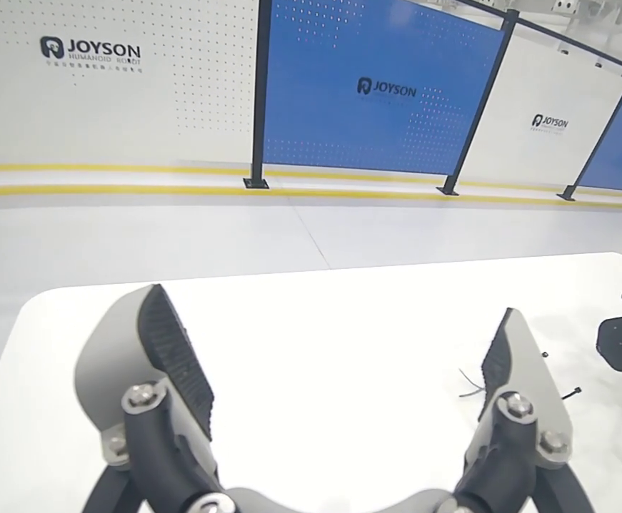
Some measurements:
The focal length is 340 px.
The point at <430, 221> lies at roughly 85.9 in from the camera.
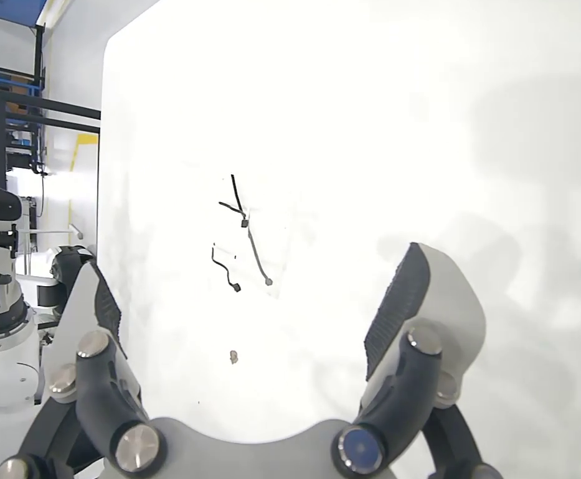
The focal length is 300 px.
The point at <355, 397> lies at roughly 7.5 in from the camera.
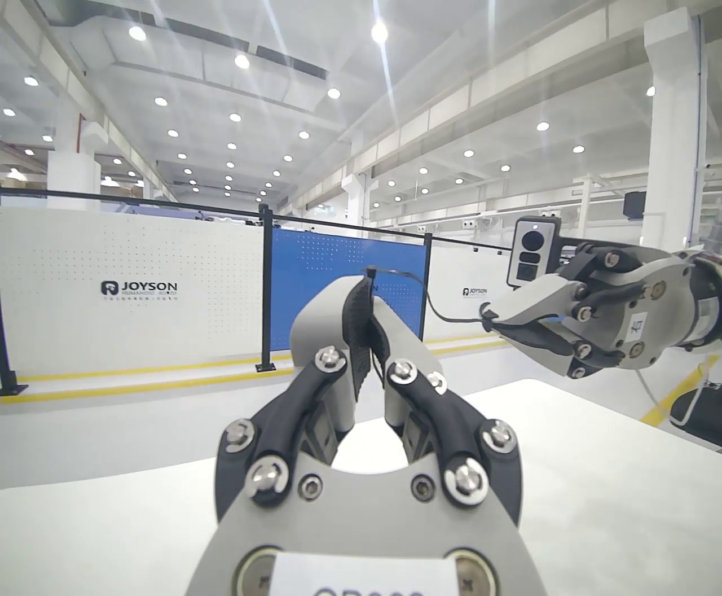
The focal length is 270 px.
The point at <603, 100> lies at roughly 143.0 in from the camera.
